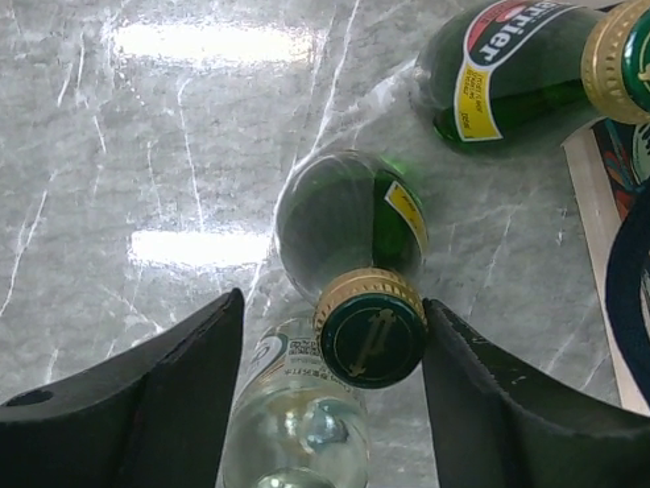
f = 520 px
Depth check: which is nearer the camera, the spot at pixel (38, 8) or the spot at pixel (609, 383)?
the spot at pixel (38, 8)

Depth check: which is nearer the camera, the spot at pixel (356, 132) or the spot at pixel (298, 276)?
the spot at pixel (298, 276)

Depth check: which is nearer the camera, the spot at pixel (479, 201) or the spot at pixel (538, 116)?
the spot at pixel (538, 116)

